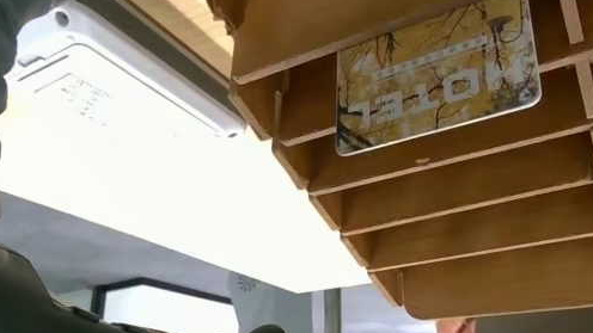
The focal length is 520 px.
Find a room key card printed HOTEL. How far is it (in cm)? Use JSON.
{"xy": [441, 74], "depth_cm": 12.9}
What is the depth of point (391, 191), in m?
0.205
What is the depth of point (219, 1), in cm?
16.6
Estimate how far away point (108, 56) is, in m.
0.231
